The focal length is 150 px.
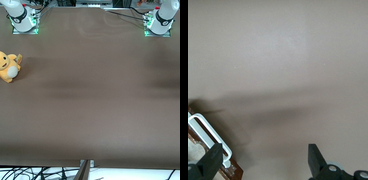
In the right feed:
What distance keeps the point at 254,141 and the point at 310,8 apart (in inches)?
21.91

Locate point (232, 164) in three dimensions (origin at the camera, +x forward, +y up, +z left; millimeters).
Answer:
(485, -253, 156)

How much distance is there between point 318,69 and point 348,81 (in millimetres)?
128

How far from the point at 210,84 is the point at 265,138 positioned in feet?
1.023

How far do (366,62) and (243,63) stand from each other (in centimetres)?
46.2

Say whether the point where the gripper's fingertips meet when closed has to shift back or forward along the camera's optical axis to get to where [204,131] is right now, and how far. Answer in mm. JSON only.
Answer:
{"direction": "forward", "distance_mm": 267}

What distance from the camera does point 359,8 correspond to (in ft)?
1.690

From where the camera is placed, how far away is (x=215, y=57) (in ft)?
1.761

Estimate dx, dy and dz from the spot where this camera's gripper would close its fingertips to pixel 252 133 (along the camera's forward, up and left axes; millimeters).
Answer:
(438, -127, 89)

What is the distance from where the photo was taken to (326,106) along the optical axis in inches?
22.97

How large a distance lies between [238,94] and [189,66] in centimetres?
21.0

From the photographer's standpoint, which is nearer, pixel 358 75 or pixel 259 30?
pixel 259 30

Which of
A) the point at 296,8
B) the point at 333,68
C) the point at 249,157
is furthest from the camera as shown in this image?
the point at 249,157

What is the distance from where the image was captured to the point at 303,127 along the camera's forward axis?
600 millimetres

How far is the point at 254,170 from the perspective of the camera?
63.5 cm

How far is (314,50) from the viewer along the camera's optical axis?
1.770 ft

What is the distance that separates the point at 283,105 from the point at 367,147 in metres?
0.413

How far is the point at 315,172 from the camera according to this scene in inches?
4.77

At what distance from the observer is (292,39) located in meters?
0.530

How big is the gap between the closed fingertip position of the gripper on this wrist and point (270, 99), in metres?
0.411

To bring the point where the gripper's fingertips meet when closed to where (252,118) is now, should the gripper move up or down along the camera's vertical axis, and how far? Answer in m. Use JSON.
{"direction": "down", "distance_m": 0.060}

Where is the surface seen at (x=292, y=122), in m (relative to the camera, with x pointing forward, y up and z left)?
(0.594, -0.131, -0.057)

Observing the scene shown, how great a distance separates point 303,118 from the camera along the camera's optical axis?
59.2 centimetres

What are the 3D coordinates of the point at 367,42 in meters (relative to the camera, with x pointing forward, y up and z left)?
(0.539, 0.173, -0.329)

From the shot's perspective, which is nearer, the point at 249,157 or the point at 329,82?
the point at 329,82

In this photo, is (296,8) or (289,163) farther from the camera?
(289,163)

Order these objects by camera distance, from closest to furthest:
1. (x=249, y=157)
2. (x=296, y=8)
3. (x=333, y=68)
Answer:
(x=296, y=8)
(x=333, y=68)
(x=249, y=157)
